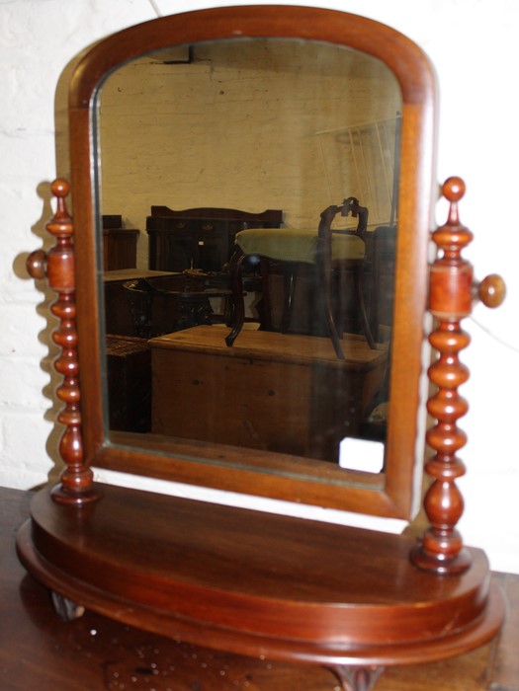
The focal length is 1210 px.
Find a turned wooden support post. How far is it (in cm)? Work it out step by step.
Position in the image: (447, 385)
Endpoints: (441, 572), (459, 178)
Size in pixels = sqrt((459 - 441)^2 + (572 - 178)^2) = 394 px
Real size ≈ 46.5 cm
Depth = focal length * real size / size in pixels = 1210 * 46.5 / 394 = 142.8 cm
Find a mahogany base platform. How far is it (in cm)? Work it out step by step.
Position in the image: (259, 580)
Endpoints: (18, 537), (500, 624)
Size in pixels = sqrt((500 - 18)^2 + (624 - 537)^2) = 490 px
Real size ≈ 58.2 cm
Depth = focal length * real size / size in pixels = 1210 * 58.2 / 490 = 143.7 cm
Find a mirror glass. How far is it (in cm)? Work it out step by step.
Position in the image: (183, 261)
Endpoints: (239, 38), (266, 465)
Size in pixels = sqrt((266 - 239)^2 + (465 - 38)^2) = 428 px
Real size ≈ 56.0 cm
Depth = focal length * real size / size in pixels = 1210 * 56.0 / 428 = 158.3 cm
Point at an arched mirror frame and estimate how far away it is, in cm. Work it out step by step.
Position in the image: (405, 281)
Endpoints: (251, 9), (287, 499)
Size in pixels = sqrt((287 - 251)^2 + (499 - 9)^2) = 491 px
Real size ≈ 60.5 cm
Depth = focal length * real size / size in pixels = 1210 * 60.5 / 491 = 149.1 cm
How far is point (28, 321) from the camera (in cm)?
187.3
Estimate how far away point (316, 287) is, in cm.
156.5
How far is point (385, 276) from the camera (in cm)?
148.0
